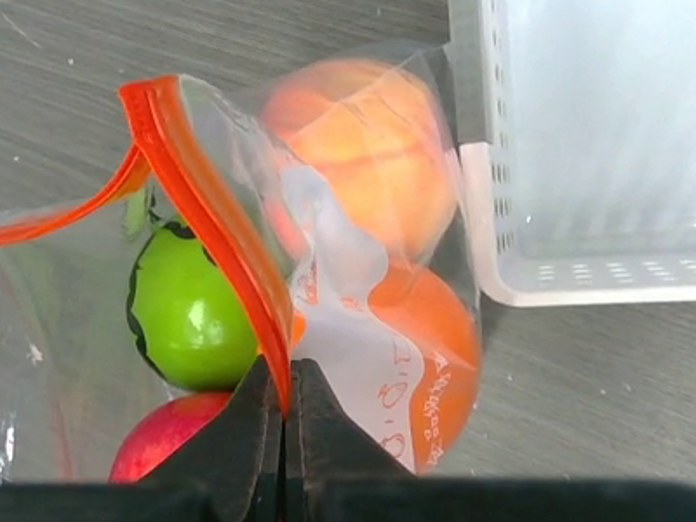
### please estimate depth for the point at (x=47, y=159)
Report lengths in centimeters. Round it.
approximately 42 cm

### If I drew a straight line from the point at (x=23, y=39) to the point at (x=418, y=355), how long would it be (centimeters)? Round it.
approximately 35 cm

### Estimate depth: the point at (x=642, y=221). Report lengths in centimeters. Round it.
approximately 33 cm

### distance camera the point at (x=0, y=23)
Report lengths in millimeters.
approximately 421 mm

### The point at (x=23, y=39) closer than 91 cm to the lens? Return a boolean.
true

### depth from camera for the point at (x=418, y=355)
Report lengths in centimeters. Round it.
approximately 22 cm

